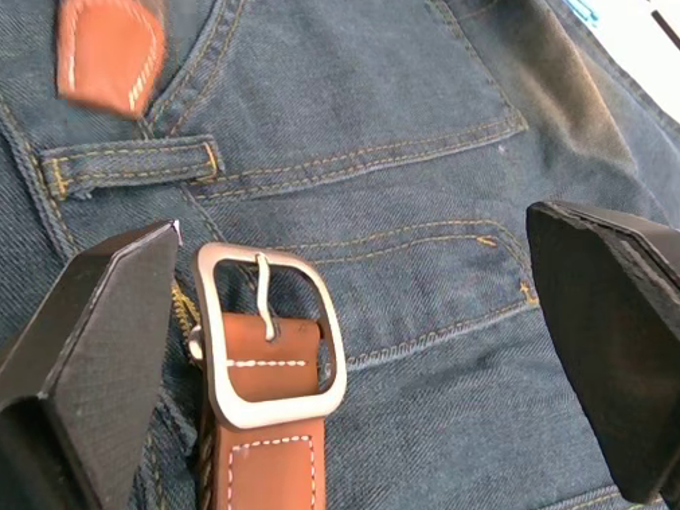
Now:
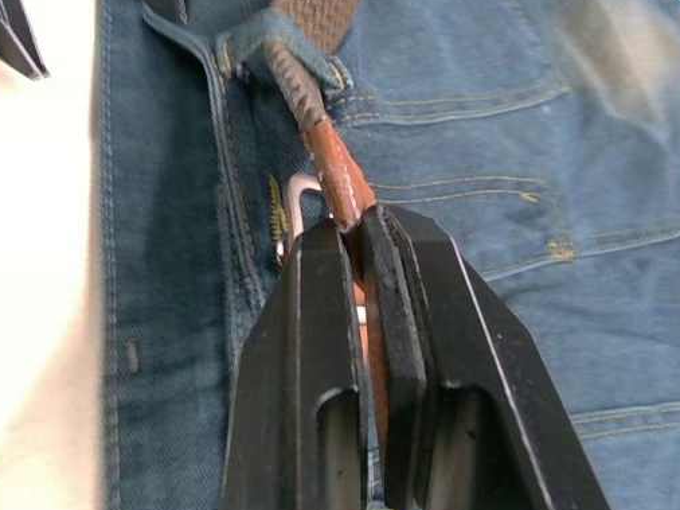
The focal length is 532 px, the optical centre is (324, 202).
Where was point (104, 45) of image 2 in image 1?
out of view
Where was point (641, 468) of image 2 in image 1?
out of view
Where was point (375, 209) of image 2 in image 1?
on the gripper
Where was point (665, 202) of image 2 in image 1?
hidden
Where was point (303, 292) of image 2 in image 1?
on the gripper
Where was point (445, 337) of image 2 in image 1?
on the gripper
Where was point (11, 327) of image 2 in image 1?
out of view
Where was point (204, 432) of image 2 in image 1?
out of view
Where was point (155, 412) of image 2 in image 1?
out of view
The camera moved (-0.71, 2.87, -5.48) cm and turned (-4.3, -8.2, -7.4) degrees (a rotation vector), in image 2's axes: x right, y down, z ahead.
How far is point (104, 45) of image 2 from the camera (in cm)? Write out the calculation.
Same point in image 1: out of view, so can't triangulate
Depth by eye ~ 19.5 cm
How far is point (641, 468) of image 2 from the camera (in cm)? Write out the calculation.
Same point in image 1: out of view, so can't triangulate
Depth by eye ~ 22.9 cm
